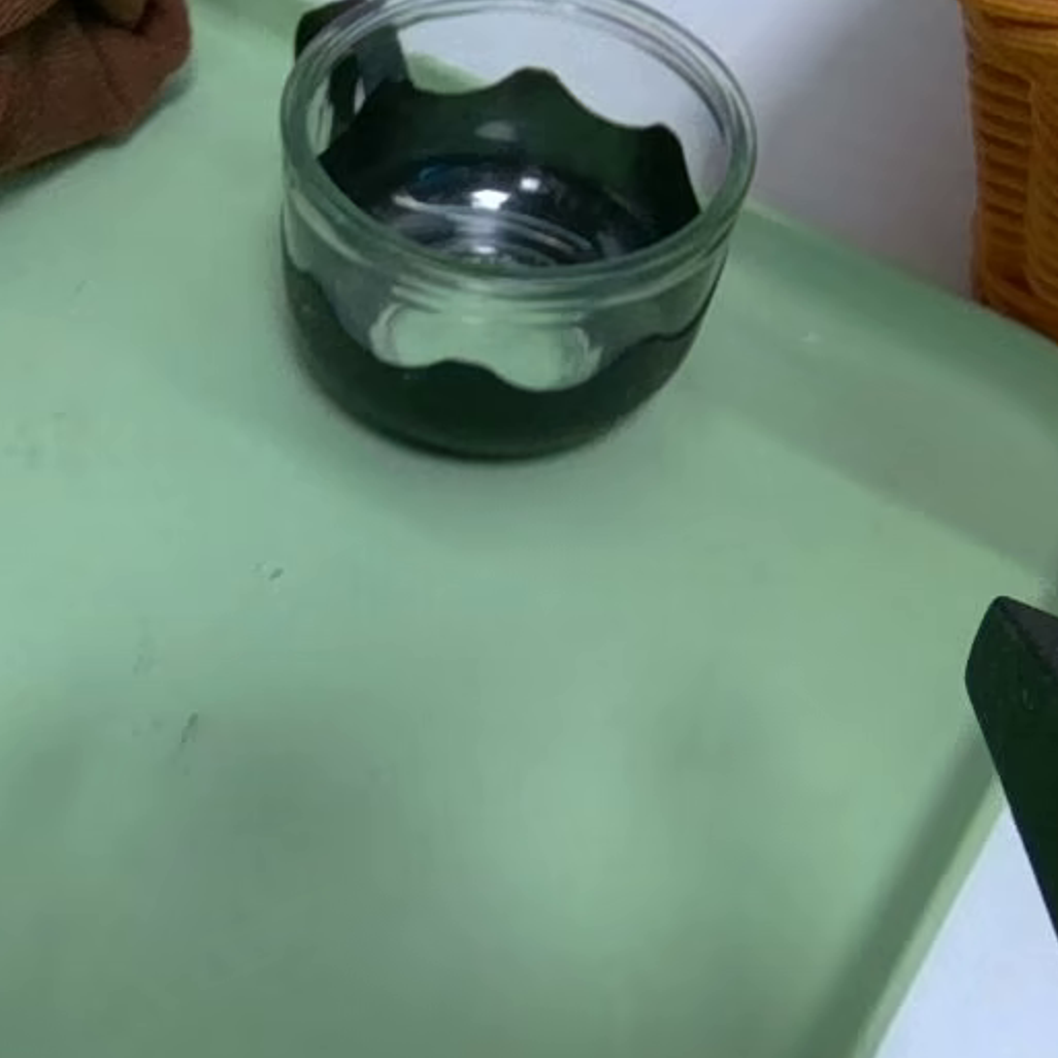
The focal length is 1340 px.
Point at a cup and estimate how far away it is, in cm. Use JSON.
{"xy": [518, 122], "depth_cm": 25.2}
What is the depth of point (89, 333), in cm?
25.8
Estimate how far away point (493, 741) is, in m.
0.215
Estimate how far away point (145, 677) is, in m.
0.219
